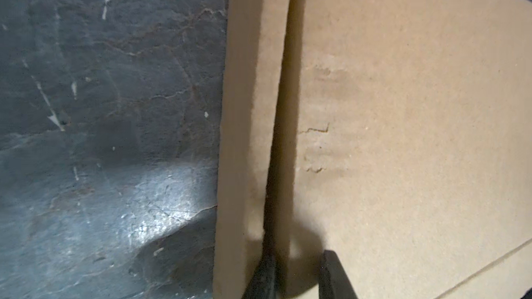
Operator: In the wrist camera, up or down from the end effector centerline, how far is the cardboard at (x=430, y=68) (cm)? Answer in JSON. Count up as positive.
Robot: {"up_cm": 5.4}
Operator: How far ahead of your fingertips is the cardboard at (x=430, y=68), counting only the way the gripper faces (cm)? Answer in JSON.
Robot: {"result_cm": 5.0}
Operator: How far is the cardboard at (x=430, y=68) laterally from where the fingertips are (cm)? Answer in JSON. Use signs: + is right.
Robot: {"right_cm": 5.9}
